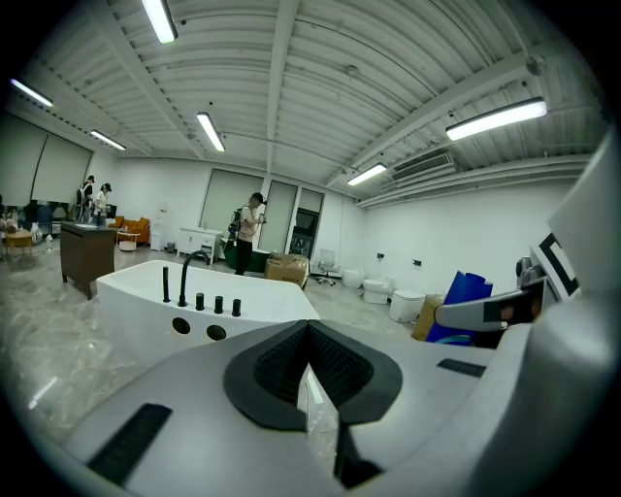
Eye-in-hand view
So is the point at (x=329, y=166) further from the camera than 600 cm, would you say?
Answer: Nope.
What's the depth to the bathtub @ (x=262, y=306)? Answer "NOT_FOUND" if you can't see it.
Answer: The camera is 89 cm from the bathtub @ (x=262, y=306).
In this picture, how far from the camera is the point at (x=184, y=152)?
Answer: Depth: 302 cm.
